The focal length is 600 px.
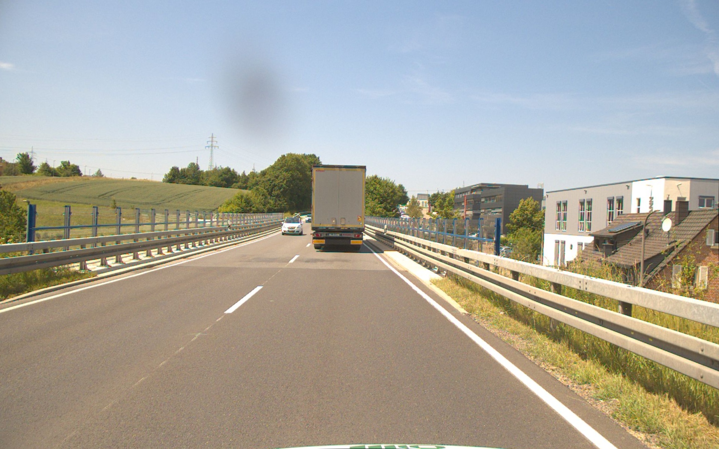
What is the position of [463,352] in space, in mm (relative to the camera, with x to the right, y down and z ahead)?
(1170, 1506, 7254)

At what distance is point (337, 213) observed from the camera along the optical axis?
28120 millimetres

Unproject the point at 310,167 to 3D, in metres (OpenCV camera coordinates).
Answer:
(-2.54, -2.33, 27.80)

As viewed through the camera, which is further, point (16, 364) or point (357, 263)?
point (357, 263)

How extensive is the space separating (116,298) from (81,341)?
4108 mm

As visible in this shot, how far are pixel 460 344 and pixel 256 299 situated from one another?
528 centimetres

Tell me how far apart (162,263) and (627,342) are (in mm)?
16862

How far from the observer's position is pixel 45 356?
6794 mm

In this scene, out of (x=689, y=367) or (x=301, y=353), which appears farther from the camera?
(x=301, y=353)

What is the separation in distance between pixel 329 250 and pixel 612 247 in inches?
1132

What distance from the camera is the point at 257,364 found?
6.41m

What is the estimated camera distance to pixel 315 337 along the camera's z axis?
8176 millimetres

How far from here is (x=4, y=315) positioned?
9521 millimetres

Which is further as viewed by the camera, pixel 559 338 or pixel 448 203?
pixel 448 203

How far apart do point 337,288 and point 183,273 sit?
17.4ft

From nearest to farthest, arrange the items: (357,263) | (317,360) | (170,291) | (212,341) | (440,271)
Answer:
1. (317,360)
2. (212,341)
3. (170,291)
4. (440,271)
5. (357,263)

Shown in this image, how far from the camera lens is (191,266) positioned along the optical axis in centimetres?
1914

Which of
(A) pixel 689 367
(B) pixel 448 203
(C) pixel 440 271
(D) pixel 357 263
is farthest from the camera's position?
(B) pixel 448 203

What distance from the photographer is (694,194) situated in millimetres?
78026

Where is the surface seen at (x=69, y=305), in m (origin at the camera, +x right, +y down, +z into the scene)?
(-5.19, 1.42, 10.59)

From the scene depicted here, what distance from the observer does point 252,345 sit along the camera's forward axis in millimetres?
7391

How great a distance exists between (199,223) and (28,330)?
82.9 ft

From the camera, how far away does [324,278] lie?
53.7 ft
